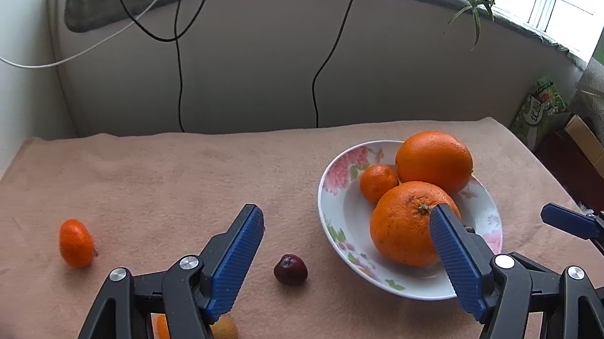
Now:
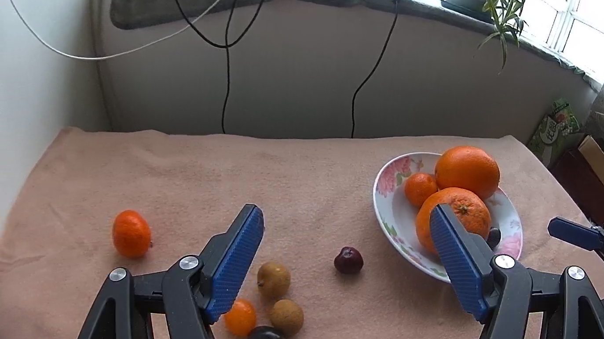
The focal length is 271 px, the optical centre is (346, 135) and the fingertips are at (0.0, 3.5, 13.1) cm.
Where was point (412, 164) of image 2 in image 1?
[370, 154]
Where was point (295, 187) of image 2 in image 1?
[238, 186]
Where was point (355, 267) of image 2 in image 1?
[299, 278]
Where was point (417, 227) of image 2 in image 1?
[371, 229]
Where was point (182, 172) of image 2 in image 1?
[127, 176]
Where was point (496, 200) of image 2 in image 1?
[470, 191]
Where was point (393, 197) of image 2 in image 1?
[345, 194]
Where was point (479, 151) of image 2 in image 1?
[446, 137]
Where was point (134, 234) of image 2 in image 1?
[74, 244]
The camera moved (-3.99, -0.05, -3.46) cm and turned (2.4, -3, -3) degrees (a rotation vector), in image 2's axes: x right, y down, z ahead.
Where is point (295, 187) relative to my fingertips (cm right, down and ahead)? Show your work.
Same point in image 1: (238, 186)
Lens distortion: too large to triangulate
Depth ~ 28.3 cm
Right of the camera ~ -5.5 cm
Down from the camera ~ 5.5 cm
Offset = (right, down, depth) - fingertips = (-5.5, 5.5, 28.3) - (0.0, 3.5, 13.1) = (-5.5, 2.0, 15.2) cm
Is that point where the fingertips would close? no
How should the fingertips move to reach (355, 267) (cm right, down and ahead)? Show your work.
Same point in image 1: (299, 278)
Lens distortion: too large to triangulate
Depth ~ 20.9 cm
Right of the camera ~ 0.7 cm
Down from the camera ~ 11.1 cm
Offset = (right, down, depth) - fingertips = (0.7, 11.1, 20.9) - (0.0, 3.5, 13.1) = (0.7, 7.6, 7.8) cm
Is that point where the fingertips would close? no
